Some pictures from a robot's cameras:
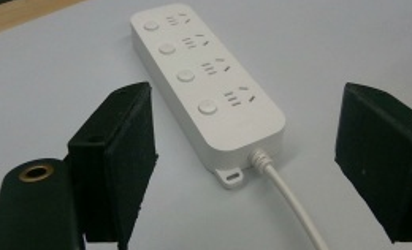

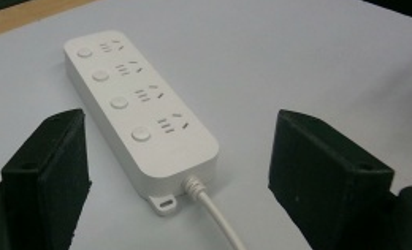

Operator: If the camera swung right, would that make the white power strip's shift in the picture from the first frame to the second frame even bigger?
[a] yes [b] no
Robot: [a] yes
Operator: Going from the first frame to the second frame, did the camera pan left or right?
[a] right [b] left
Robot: [a] right
